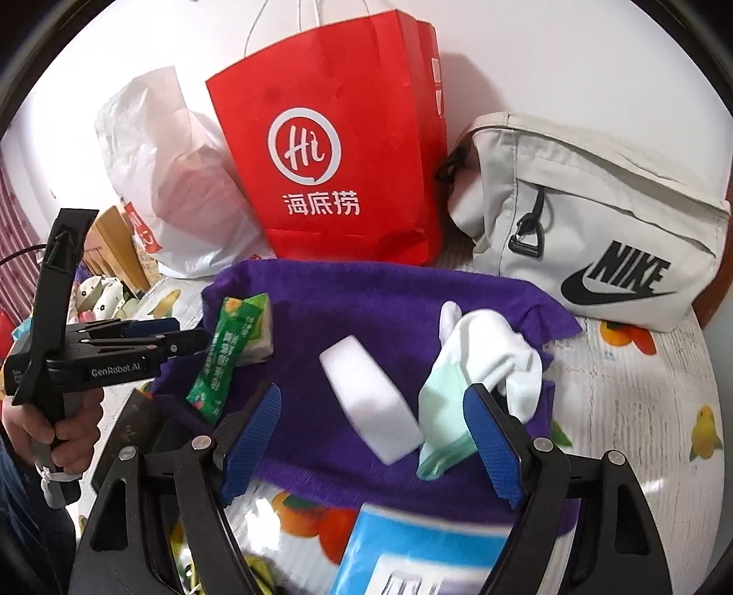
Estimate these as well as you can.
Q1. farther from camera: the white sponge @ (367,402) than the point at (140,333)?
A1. No.

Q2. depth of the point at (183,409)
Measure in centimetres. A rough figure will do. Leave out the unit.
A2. 21

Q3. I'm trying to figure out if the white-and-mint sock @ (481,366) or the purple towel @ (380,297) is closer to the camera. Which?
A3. white-and-mint sock

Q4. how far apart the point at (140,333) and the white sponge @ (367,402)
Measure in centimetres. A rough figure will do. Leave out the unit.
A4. 21

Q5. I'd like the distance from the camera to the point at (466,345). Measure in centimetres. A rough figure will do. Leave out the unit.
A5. 18

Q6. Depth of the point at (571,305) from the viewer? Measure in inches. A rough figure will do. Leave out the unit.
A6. 9

